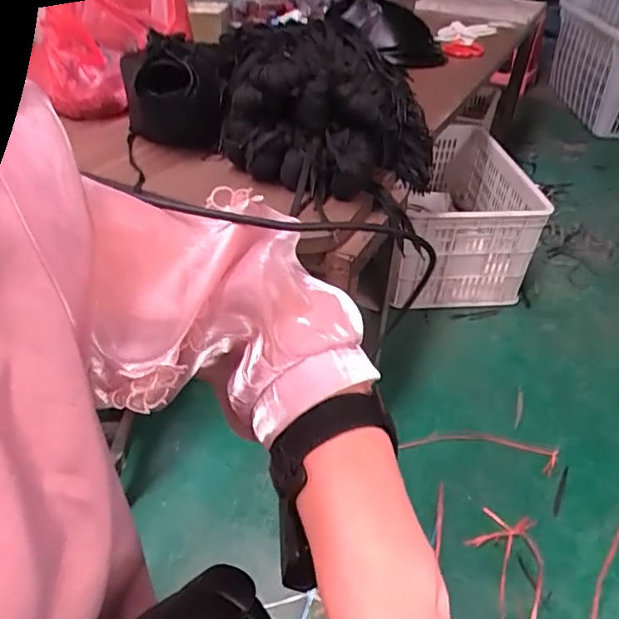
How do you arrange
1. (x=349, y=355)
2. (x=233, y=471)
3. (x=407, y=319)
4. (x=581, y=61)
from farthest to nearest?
(x=581, y=61)
(x=407, y=319)
(x=233, y=471)
(x=349, y=355)

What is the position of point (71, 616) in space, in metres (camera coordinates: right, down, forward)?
(-0.126, 0.162, 0.281)

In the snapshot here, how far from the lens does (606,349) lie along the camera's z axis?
3.772 ft

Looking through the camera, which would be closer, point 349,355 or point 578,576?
point 349,355

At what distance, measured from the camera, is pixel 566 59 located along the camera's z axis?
188.2 centimetres

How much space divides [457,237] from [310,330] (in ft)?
3.109

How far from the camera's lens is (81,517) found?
10.79 inches

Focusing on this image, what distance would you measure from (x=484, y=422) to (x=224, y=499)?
514 millimetres

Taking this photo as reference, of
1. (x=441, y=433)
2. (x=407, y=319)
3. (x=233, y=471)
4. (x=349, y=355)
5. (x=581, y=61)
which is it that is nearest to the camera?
(x=349, y=355)

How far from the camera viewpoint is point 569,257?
4.771ft

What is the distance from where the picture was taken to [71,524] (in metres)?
0.272

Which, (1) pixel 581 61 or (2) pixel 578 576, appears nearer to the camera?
(2) pixel 578 576

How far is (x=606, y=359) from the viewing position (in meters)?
1.120

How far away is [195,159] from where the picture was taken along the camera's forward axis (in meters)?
0.827

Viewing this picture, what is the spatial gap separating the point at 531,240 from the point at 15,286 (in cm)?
111.3

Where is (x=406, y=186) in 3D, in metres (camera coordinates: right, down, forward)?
(0.152, -0.193, 0.838)

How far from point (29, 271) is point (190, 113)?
650mm

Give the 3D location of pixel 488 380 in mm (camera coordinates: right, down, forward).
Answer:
(364, 144, 1081)

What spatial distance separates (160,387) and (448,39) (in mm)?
1448

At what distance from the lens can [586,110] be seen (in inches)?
79.92

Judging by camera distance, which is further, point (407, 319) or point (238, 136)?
point (407, 319)

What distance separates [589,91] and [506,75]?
290mm

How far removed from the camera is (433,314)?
1.277 meters
